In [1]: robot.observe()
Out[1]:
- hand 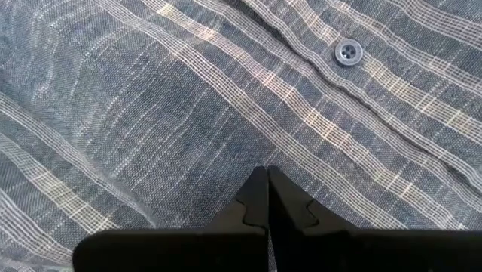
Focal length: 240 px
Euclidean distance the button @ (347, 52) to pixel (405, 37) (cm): 3.2
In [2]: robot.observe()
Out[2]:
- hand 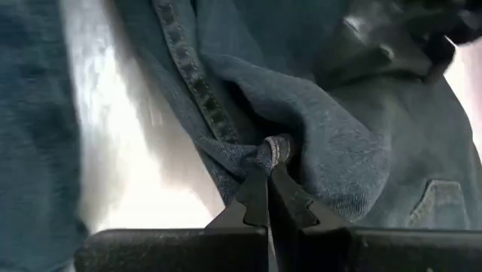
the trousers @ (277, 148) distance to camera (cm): 11.6
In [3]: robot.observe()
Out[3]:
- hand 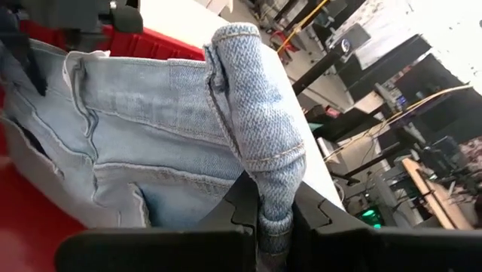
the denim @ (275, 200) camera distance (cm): 7.7
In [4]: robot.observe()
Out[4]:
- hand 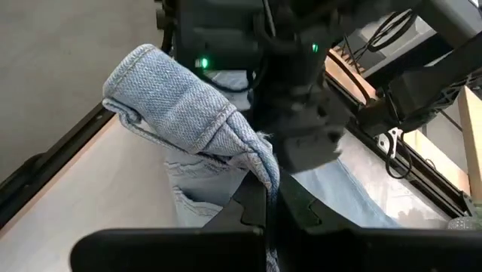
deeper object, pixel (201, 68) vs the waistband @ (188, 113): pixel (201, 68)
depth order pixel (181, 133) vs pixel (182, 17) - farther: pixel (182, 17)
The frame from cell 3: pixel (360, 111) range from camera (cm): 246.4
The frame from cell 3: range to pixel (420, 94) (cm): 240.7
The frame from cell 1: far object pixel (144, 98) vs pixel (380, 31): pixel (380, 31)
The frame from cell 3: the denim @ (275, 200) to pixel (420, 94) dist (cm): 294.7
